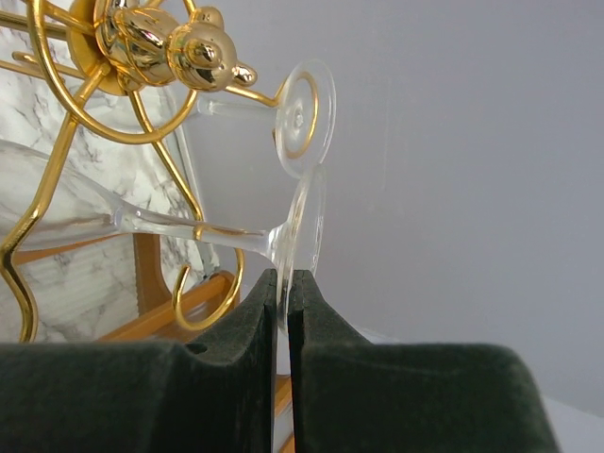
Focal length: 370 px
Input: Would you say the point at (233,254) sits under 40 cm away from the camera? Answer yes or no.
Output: No.
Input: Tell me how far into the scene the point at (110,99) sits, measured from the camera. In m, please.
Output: 0.426
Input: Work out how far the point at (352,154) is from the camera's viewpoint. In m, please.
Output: 0.433
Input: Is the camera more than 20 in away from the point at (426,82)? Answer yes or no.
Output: No.
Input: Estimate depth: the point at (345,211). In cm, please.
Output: 48.5
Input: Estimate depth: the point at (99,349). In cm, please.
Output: 3.4
